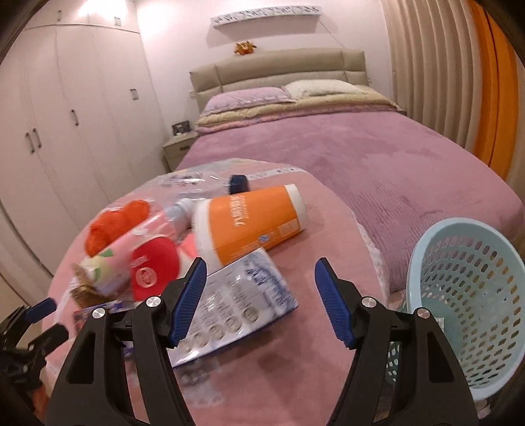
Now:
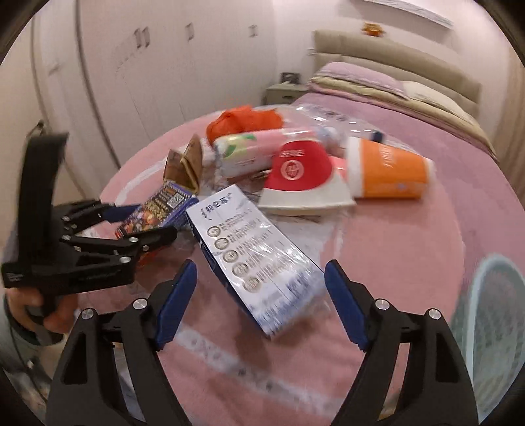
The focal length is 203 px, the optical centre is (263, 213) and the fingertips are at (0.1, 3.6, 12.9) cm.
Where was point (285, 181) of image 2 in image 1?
[145, 289]
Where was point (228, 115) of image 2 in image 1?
[93, 229]
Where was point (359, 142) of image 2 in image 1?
[207, 208]
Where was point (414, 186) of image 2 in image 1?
[280, 230]
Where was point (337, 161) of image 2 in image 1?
[186, 245]
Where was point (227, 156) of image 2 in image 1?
[97, 281]
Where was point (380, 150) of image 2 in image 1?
[231, 206]
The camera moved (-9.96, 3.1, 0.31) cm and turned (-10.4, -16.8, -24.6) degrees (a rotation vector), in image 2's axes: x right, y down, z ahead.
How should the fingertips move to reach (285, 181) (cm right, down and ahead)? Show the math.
In image 1: (145, 289)
Lens distortion: too large to triangulate
Estimated depth ≈ 19.9 cm
Right of the camera ≈ 2.3 cm
Down from the camera ≈ -3.2 cm
From the fingertips = (right, down, depth) - fingertips = (2.3, -3.2, 19.9) - (0.1, 3.6, 12.9) = (2.2, -6.8, 7.0) cm
Would the fingertips close on that exact spot? no
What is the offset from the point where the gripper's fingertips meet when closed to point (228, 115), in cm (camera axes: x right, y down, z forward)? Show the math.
In image 1: (93, 229)
Lens distortion: too large to triangulate
Estimated depth ≈ 25.7 cm
Right of the camera ≈ -4.8 cm
Down from the camera ≈ -13.7 cm
From the fingertips = (right, down, depth) - fingertips = (-4.8, -13.7, 25.7) - (0.1, 3.6, 12.9) = (-4.9, -17.3, 12.8) cm
Would the fingertips close on that exact spot? no
